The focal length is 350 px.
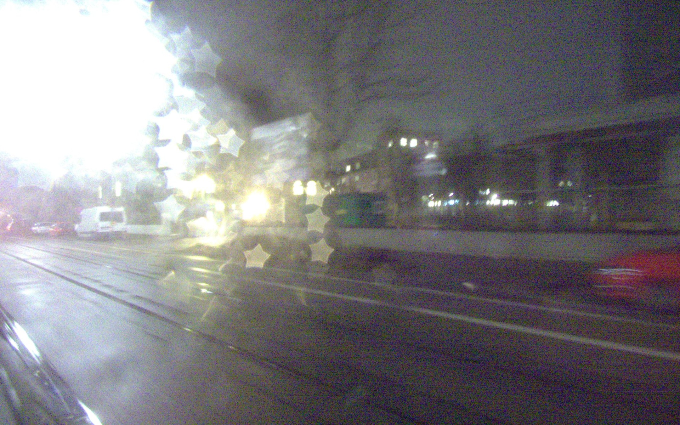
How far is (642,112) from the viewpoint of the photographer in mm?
14207

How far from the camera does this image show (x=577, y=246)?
10.5 m

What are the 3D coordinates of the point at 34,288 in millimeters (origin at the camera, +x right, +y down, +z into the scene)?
(-6741, 1674, 7930)

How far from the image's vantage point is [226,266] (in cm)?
1143

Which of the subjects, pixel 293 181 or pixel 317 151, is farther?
pixel 293 181

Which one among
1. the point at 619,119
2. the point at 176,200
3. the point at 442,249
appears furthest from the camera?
the point at 176,200

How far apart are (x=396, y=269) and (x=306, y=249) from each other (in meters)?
3.78

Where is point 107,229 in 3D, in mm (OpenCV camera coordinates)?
(-16581, 1267, 25723)

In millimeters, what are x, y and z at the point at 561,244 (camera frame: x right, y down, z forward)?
(6870, 967, 10720)

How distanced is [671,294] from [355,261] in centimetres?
674

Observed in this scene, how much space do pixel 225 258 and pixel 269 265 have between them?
290 cm

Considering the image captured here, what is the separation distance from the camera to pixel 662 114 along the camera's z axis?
544 inches

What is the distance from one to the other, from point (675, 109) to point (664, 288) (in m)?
12.1

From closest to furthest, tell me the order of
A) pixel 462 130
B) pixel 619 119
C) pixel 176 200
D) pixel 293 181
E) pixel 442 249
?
pixel 462 130
pixel 442 249
pixel 619 119
pixel 293 181
pixel 176 200

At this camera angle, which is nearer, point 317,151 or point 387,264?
point 387,264

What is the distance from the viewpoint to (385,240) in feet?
48.8

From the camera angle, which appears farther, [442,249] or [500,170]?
[500,170]

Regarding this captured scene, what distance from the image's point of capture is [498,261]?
37.9ft

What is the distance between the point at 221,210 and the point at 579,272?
45354 mm

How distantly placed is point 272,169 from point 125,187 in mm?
40730

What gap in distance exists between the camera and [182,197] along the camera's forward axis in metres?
42.2

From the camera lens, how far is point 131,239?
1102 inches

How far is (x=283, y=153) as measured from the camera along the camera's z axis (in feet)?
65.8
